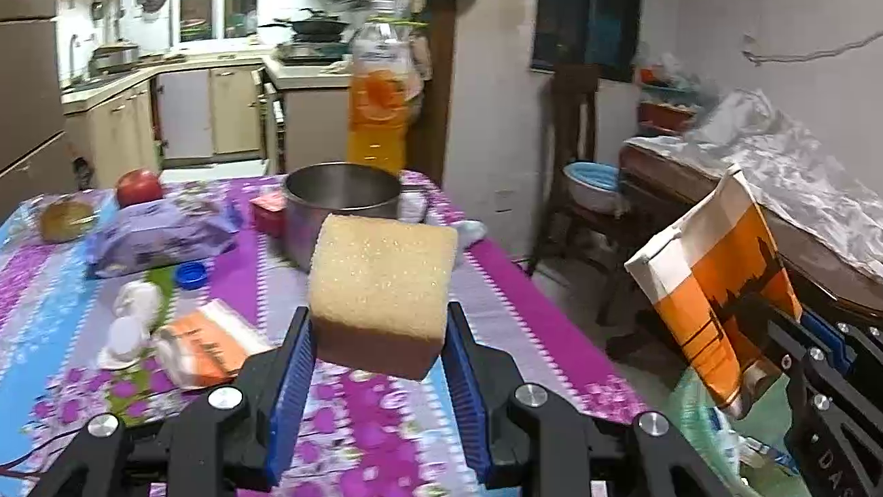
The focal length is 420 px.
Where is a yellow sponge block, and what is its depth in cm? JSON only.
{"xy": [381, 277], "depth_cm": 11.5}
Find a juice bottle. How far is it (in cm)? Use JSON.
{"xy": [381, 62], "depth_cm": 53.5}
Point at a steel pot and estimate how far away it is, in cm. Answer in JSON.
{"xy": [328, 188], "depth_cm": 53.4}
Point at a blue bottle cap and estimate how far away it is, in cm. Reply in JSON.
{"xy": [192, 277], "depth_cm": 43.5}
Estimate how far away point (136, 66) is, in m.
2.534
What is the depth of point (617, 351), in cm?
129.6
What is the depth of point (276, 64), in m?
2.202
